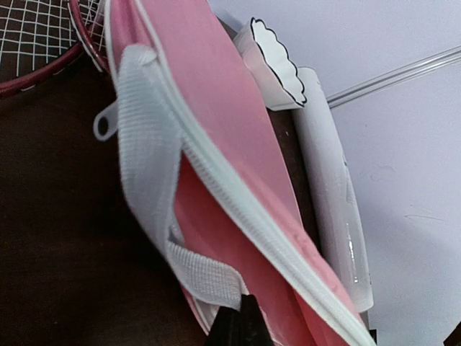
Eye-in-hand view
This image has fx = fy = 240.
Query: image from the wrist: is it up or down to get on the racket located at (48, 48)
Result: It has to go up to point at the racket located at (48, 48).
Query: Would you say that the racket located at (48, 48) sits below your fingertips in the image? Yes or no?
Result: No.
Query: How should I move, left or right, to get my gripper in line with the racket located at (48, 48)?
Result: Pretty sure it's left.
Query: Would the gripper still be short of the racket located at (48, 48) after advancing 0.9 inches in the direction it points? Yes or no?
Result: yes
